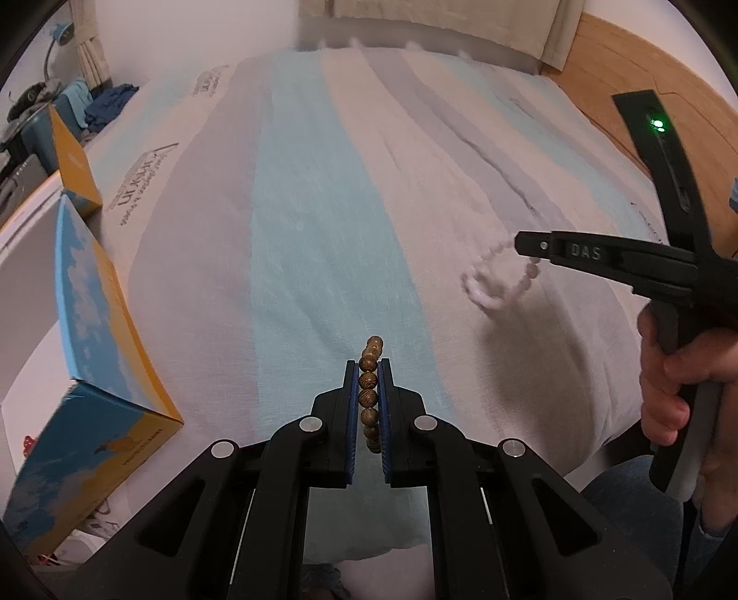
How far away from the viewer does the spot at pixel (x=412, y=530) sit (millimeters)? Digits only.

151

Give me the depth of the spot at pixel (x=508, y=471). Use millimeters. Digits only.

51

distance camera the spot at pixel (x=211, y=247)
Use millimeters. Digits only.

259

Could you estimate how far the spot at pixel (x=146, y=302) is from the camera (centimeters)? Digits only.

21.8

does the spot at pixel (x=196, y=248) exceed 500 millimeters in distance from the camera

No

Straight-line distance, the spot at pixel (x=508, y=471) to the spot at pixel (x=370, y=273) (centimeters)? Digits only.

21.6

